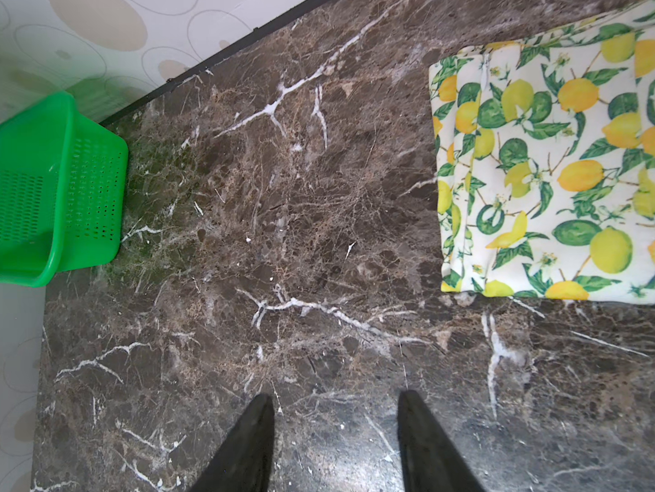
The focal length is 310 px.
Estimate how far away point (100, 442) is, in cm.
47.3
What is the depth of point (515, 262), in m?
0.210
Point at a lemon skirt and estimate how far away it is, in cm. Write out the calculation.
Location: (608, 163)
Endpoints: (599, 16), (599, 300)
Span in pixels = 300 - 16 = 284 px
Real span ≈ 18.3 cm
Distance = focal length · real span / span in pixels = 310 · 18.3 / 284 = 20.0 cm
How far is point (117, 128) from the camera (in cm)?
54.4
